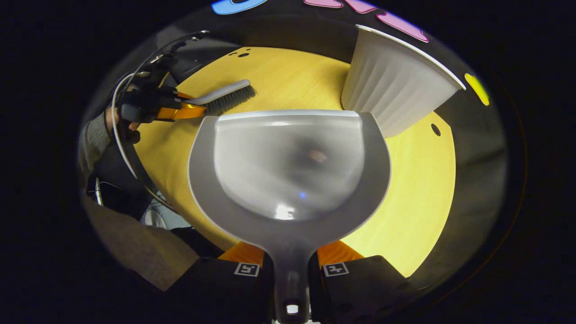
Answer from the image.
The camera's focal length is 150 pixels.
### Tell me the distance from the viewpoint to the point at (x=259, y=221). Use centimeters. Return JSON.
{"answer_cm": 13.8}

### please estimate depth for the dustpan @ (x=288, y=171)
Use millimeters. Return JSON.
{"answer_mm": 164}

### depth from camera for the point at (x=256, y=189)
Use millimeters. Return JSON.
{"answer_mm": 159}

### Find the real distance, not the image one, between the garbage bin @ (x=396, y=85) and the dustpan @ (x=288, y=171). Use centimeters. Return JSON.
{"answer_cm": 21.8}

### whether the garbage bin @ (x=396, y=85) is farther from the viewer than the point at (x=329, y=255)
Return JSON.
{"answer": true}

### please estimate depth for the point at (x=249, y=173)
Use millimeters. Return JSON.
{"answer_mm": 164}

